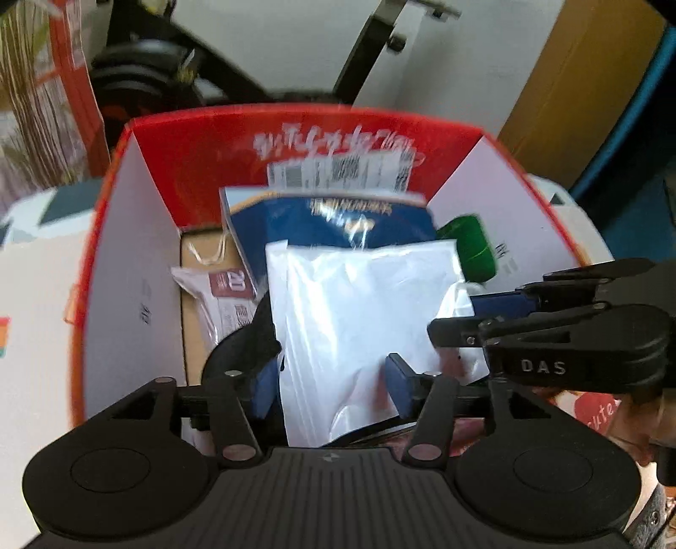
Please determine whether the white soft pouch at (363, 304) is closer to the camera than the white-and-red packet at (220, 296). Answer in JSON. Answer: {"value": true}
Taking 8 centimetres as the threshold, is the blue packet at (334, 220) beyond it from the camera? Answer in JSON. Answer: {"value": true}
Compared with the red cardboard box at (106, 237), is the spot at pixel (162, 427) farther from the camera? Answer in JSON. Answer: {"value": false}
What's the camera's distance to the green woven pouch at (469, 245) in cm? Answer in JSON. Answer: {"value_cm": 22.7}
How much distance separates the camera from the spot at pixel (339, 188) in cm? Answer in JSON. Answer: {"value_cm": 27.2}
